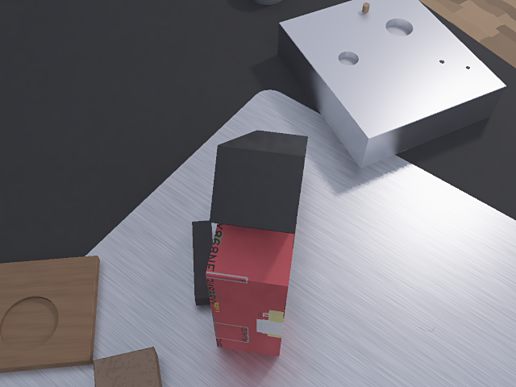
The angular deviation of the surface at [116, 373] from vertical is 90°.
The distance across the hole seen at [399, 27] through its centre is 26 millimetres.
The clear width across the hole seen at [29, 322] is 40 millimetres.
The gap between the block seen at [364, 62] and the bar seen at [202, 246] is 138 millimetres.
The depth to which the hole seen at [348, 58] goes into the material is 6 millimetres.
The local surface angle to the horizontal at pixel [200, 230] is 0°.
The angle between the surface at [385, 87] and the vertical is 90°.
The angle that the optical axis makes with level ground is 56°.
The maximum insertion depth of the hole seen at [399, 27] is 8 millimetres.
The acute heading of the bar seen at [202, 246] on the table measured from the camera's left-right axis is 84°.
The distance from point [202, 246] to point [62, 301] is 106 millimetres.
